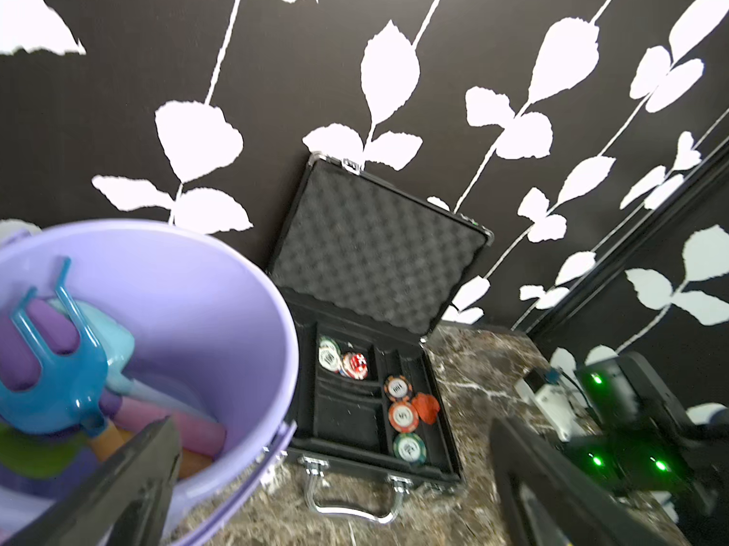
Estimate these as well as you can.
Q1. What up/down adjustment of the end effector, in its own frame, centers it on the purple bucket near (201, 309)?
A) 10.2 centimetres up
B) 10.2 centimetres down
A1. B

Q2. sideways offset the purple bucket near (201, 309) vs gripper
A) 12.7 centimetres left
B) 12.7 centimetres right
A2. A

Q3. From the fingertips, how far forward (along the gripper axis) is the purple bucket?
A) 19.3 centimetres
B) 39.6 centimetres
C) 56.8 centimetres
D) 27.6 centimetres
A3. A

